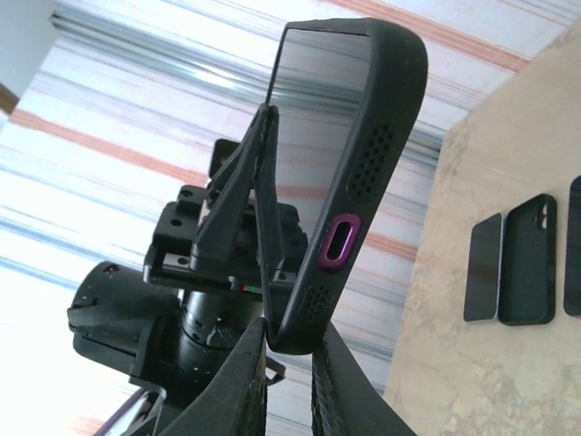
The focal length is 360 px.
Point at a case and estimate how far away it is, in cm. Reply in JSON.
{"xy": [364, 153], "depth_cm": 6.4}
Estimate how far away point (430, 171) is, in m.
0.846
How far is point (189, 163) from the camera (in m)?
0.801
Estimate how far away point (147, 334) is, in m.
0.257
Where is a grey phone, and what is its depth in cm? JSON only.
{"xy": [482, 268], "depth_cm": 48.1}
